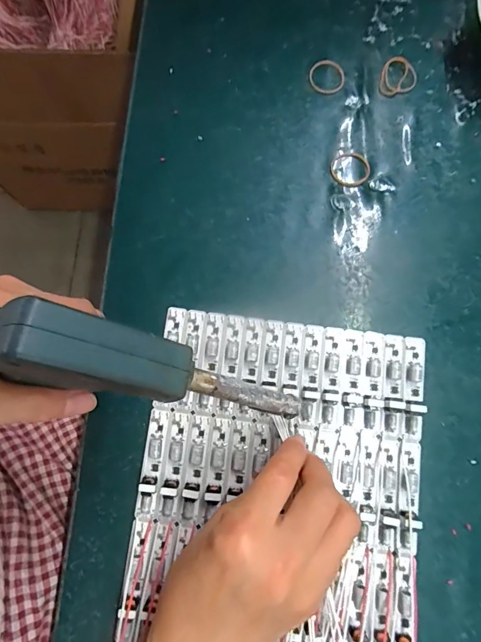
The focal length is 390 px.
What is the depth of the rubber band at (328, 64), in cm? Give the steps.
Edges: (308, 77), (345, 77)
Physical span ≈ 3.2 cm
Span in the image = 345 − 308 = 37 px
Distance = focal length × physical span ÷ span in the image = 390 × 3.2 ÷ 37 = 33.7 cm
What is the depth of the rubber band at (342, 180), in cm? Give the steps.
Edges: (329, 169), (370, 169)
Physical span ≈ 3.4 cm
Span in the image = 370 − 329 = 41 px
Distance = focal length × physical span ÷ span in the image = 390 × 3.4 ÷ 41 = 32.3 cm
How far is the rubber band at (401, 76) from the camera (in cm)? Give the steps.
Edges: (395, 56), (395, 96)
Physical span ≈ 3.5 cm
Span in the image = 96 − 56 = 40 px
Distance = focal length × physical span ÷ span in the image = 390 × 3.5 ÷ 40 = 34.1 cm
